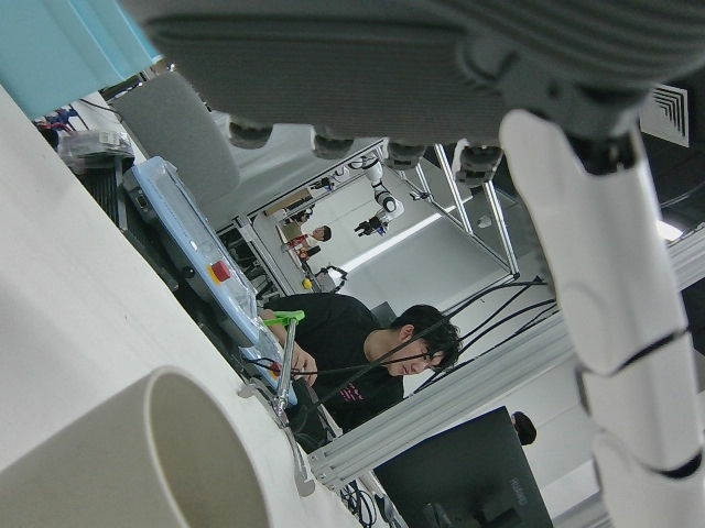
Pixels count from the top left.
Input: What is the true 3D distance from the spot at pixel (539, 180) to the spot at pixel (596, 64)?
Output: 0.021m
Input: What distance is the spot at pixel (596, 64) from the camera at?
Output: 0.062m
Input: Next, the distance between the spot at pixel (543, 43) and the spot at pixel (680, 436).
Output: 0.070m
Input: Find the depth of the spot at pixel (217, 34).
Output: 0.076m
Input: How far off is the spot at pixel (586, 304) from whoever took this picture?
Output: 0.082m
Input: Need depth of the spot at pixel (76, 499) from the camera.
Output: 0.134m
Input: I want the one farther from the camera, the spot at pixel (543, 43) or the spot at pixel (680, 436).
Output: The spot at pixel (680, 436)
